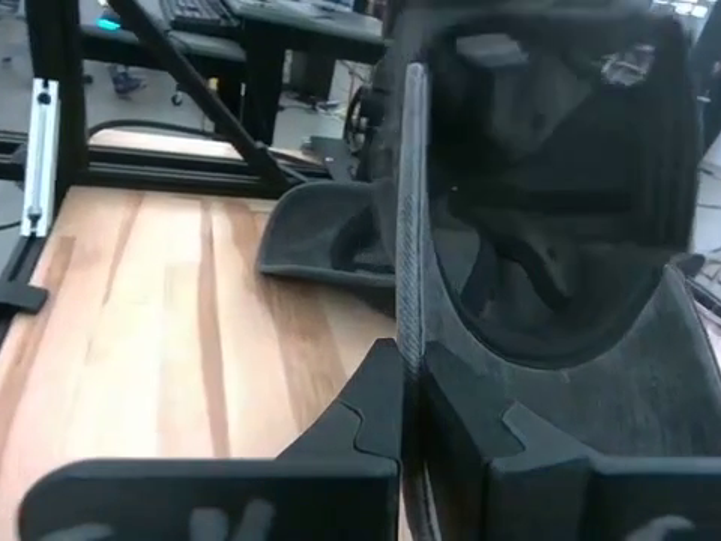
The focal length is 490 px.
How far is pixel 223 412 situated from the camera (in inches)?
12.51

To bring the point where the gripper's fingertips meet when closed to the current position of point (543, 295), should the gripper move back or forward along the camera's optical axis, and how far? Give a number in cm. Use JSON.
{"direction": "forward", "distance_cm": 6.4}

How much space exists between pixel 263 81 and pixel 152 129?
0.424 m

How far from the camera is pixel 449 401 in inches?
2.93

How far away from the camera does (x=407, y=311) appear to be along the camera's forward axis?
0.100m

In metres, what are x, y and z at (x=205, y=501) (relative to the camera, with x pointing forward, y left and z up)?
(0.036, 0.011, -0.017)

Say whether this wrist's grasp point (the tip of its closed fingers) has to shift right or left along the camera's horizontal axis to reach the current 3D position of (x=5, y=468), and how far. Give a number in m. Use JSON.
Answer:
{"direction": "left", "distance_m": 0.200}

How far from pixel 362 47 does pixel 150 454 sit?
3.253ft

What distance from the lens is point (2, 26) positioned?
4.063 metres

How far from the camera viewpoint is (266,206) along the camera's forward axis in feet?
1.891

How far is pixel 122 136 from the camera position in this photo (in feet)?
2.032

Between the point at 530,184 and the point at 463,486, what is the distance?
5.25 inches

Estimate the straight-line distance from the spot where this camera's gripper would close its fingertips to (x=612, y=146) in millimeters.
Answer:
114

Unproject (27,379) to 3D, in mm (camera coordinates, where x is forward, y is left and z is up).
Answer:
(305, 211, -69)

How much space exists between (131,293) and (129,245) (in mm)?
73

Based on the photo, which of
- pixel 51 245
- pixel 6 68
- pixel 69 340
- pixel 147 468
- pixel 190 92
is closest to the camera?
pixel 147 468

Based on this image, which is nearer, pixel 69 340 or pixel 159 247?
pixel 69 340

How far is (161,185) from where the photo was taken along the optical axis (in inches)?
21.61

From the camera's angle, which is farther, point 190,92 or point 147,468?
point 190,92

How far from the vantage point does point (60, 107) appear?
18.60 inches

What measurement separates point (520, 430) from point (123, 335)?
1.147ft

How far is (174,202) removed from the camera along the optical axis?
0.538 meters

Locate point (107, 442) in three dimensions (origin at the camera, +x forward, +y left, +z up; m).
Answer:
(0.281, 0.148, -0.100)

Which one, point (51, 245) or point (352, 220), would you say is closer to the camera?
point (51, 245)

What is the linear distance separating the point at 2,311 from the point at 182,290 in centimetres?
12.6

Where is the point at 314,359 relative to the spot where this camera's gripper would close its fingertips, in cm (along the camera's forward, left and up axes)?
(26.8, 4.6, -5.0)

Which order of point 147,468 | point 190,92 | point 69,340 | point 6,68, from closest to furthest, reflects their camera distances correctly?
point 147,468 → point 69,340 → point 190,92 → point 6,68
